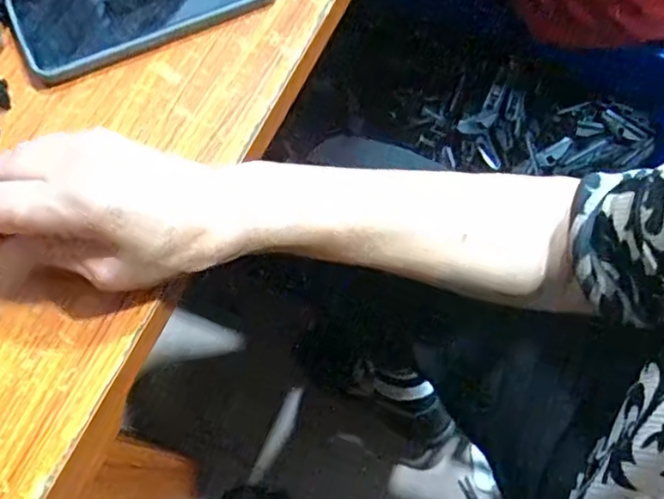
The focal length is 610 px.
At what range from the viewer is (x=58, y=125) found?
37.3 centimetres

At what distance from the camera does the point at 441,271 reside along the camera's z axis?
35.7cm

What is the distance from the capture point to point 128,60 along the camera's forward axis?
1.282ft

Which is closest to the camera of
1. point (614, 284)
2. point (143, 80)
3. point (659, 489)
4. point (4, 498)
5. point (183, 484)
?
point (659, 489)

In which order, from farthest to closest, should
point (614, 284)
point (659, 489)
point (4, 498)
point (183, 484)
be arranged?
point (183, 484), point (614, 284), point (4, 498), point (659, 489)

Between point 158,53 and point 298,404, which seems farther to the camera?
point 298,404

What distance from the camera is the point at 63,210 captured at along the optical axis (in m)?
0.27

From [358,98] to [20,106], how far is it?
0.47m

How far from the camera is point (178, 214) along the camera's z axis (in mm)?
301

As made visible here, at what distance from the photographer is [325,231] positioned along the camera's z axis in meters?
0.33

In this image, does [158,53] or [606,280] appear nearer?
[606,280]

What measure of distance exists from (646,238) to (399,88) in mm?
494

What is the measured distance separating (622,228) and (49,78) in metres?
0.35

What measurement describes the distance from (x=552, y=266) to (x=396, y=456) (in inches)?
23.15

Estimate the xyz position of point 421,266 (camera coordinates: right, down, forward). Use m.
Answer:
(0.052, 0.009, 0.353)

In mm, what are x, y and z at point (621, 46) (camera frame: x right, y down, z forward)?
(370, -259, 746)

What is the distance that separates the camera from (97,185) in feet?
0.94

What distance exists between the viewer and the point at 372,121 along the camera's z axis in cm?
78.1

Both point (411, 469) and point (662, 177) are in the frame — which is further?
point (411, 469)

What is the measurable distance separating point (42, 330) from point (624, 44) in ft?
2.40

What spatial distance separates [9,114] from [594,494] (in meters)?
0.39

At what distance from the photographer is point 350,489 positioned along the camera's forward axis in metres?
0.84

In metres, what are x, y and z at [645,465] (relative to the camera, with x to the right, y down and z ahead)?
(0.139, 0.095, 0.271)
